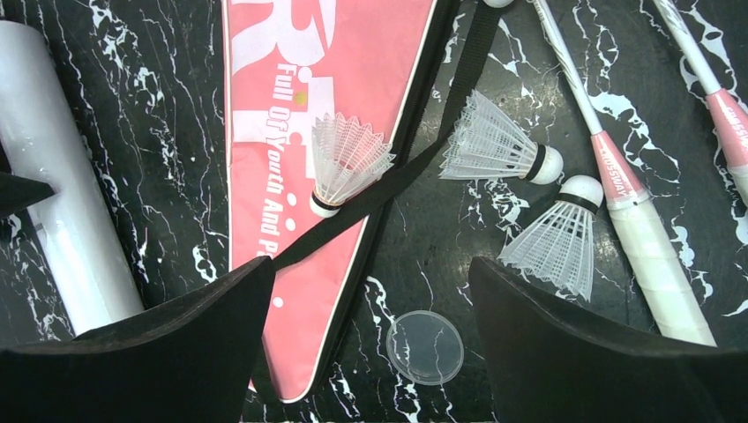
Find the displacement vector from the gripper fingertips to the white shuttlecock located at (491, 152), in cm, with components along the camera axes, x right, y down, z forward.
(7.7, -6.1, 9.5)
